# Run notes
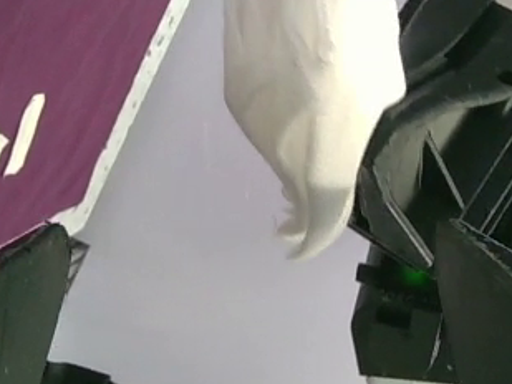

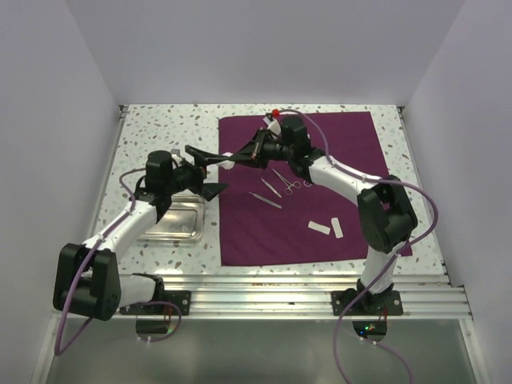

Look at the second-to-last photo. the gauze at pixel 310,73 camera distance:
12 centimetres.
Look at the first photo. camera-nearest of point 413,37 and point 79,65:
Point 413,37.
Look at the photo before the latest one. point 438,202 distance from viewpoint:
22 centimetres.
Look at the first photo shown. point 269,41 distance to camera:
12 centimetres.
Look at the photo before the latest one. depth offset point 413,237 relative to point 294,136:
7 centimetres.
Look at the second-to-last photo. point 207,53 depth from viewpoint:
84 centimetres.
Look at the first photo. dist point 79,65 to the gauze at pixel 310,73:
46 centimetres.
